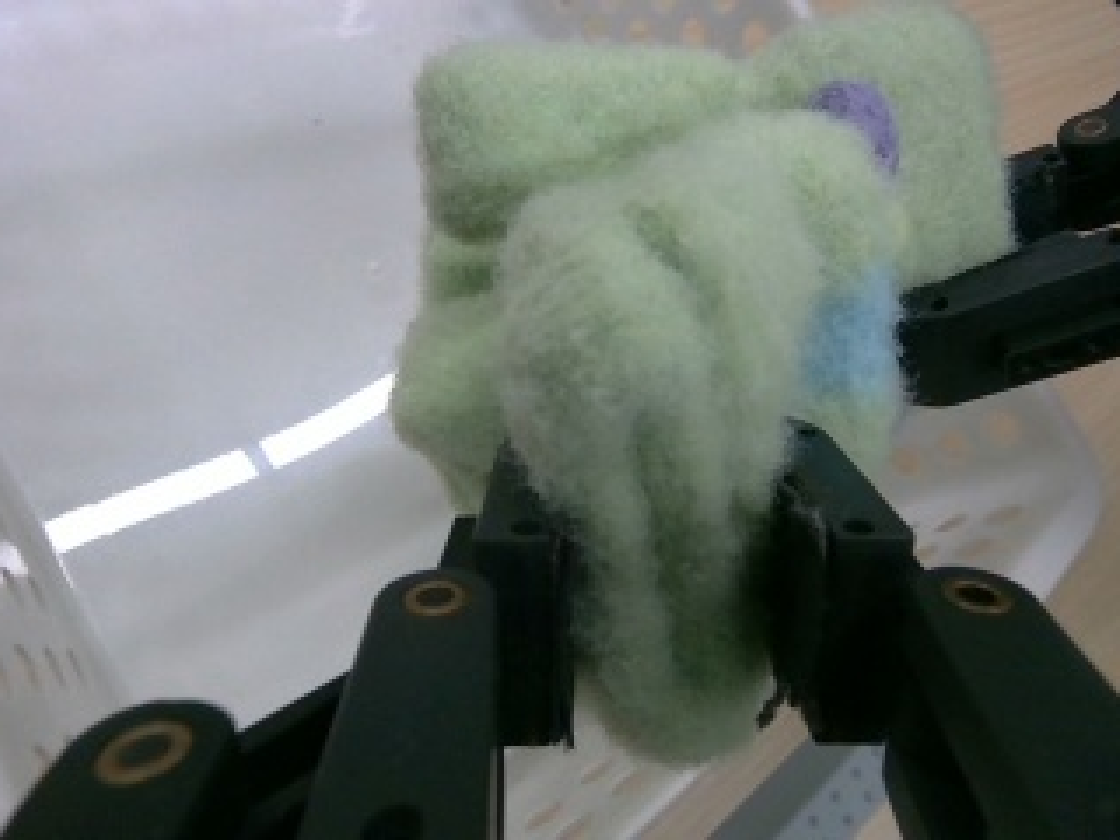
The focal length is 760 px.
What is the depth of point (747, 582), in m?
0.083
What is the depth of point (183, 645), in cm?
16.5
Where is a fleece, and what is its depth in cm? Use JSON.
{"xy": [652, 376], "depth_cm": 7.2}
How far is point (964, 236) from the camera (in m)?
0.122
